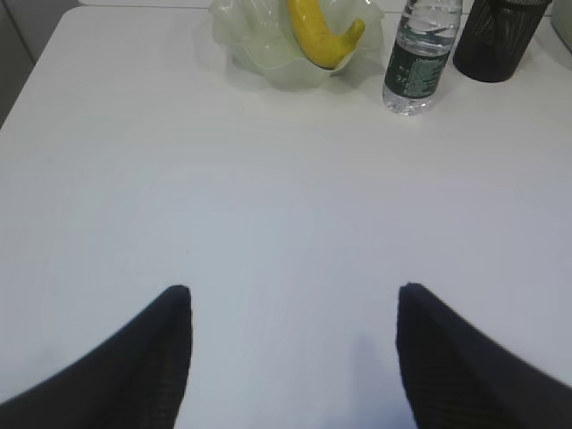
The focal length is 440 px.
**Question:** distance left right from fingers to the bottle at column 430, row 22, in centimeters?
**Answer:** right by 13.7 centimeters

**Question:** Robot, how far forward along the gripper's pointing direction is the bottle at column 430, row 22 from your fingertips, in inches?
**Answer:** about 14.5 inches

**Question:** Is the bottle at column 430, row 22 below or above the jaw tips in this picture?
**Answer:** above

